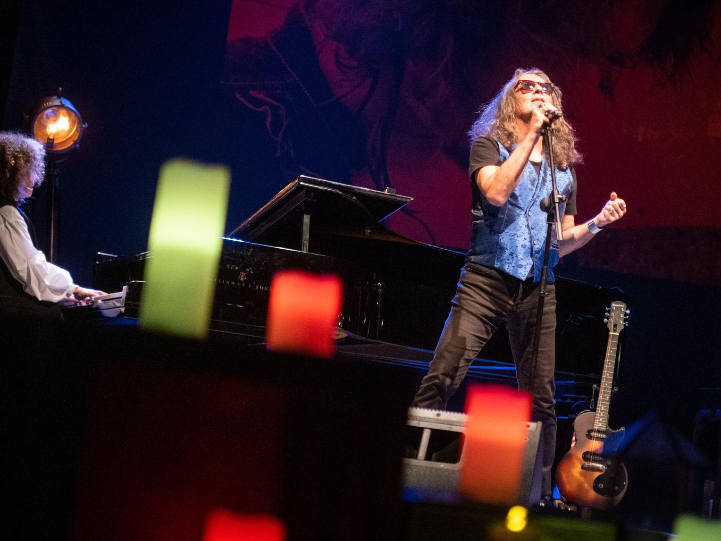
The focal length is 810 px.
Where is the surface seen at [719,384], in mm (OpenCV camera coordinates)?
(2364, 754, 5238)

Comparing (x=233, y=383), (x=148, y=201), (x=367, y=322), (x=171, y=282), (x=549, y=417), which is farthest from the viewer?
(x=148, y=201)

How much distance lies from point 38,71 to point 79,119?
0.51 m

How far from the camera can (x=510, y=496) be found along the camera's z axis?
161 cm

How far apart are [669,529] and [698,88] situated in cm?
469

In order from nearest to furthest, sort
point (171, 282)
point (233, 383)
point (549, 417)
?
point (233, 383) → point (171, 282) → point (549, 417)

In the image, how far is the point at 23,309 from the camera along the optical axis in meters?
3.67

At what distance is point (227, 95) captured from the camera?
16.1 feet

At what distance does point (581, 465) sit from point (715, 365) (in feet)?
6.73

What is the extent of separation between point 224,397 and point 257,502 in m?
0.14

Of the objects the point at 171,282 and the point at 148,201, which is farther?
the point at 148,201

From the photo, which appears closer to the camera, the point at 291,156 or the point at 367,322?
the point at 367,322

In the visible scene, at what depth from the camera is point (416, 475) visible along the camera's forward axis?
2437mm

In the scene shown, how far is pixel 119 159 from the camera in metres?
4.81

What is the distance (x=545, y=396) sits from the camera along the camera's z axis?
266cm

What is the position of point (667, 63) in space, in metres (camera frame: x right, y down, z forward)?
(2.05, -1.38, 5.29)

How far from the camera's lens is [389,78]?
503 centimetres

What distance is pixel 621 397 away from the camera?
17.1 ft

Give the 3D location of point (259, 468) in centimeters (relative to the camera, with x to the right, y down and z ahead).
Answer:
(-13, 26, 107)

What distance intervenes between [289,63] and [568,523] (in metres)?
4.17

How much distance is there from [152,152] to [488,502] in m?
4.01

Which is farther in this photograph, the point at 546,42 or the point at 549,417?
the point at 546,42

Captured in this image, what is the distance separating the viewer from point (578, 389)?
166 inches
